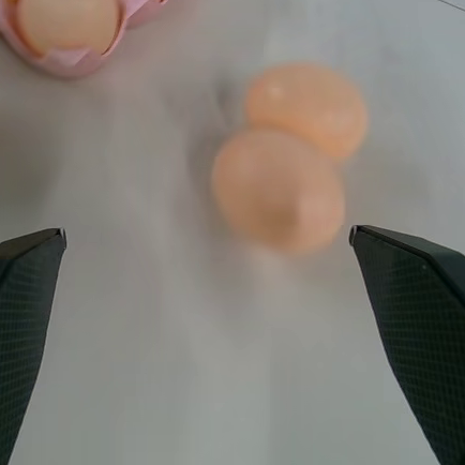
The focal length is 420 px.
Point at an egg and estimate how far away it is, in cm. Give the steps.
Position in the image: (279, 194)
Endpoints: (260, 242), (298, 140)
Size in the image = sqrt((298 - 260)**2 + (242 - 140)**2) = 109 px
True size ~ 3.9 cm
Distance from the camera = focal length * true size / size in the image = 420 * 3.9 / 109 = 15.0 cm
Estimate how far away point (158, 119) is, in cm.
18.4
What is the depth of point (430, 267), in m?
0.073
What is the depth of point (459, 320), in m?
0.065
